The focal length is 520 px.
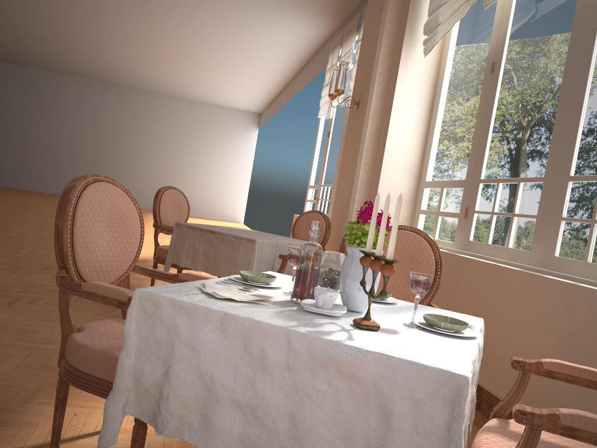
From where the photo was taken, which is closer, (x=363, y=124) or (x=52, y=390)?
(x=52, y=390)

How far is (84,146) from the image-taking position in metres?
17.4

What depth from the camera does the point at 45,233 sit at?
7.13 m

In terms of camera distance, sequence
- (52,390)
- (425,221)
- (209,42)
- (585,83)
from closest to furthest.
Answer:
(52,390)
(585,83)
(425,221)
(209,42)

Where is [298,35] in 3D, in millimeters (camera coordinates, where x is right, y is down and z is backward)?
(5, -3533, -9372)

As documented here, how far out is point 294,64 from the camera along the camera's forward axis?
11.3 m

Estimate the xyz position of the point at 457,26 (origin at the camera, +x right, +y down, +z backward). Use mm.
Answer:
(1273, -1631, -4141)

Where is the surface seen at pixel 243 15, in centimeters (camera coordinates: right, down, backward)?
(-94, -367, -882)

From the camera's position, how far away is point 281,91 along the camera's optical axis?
14.1 m

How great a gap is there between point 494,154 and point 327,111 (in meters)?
4.72

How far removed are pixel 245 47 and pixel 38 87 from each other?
9.84 m

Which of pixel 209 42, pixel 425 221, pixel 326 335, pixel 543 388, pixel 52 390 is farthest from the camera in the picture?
pixel 209 42

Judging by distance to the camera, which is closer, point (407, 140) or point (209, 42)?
point (407, 140)

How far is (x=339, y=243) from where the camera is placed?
4636 mm

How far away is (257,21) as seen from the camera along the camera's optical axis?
9.00 meters

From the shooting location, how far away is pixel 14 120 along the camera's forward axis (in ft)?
55.6

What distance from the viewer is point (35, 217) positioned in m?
9.06

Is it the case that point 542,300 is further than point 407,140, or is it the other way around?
point 407,140

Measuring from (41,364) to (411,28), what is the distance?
3.63 m

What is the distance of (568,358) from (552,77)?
1.57 meters

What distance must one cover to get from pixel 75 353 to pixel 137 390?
0.40 metres

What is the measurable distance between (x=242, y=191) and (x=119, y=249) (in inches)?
666

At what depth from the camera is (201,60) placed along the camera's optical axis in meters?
12.4
